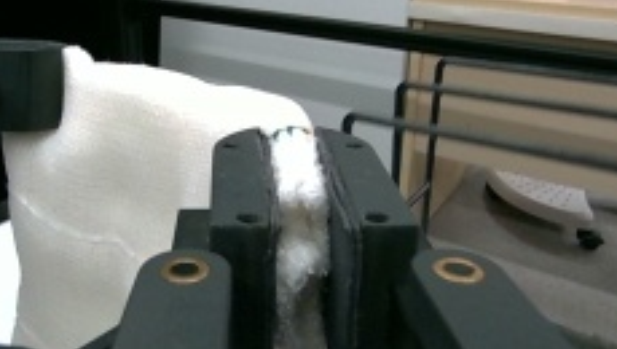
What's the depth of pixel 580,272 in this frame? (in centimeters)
169.2
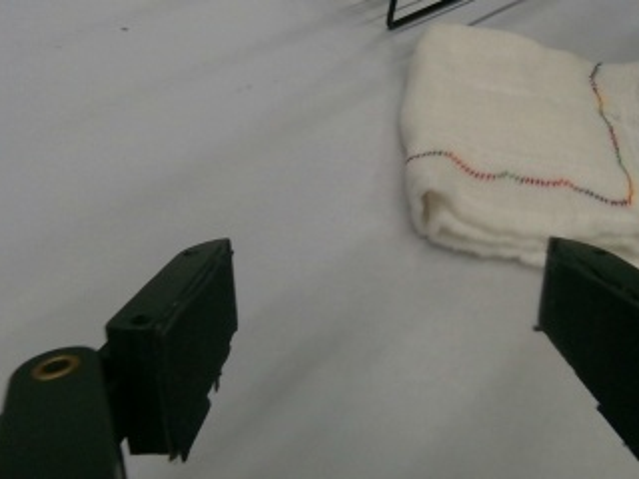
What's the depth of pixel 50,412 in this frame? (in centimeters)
5.7
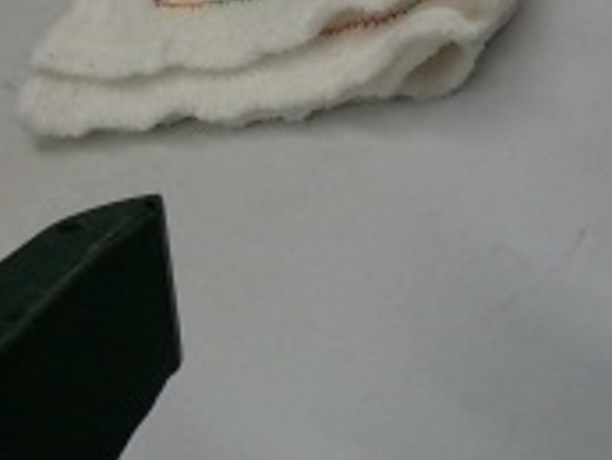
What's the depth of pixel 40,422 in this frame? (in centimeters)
7.5
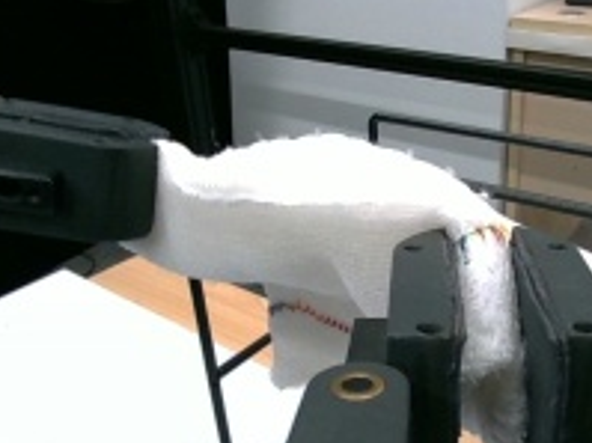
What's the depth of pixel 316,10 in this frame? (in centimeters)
164.7
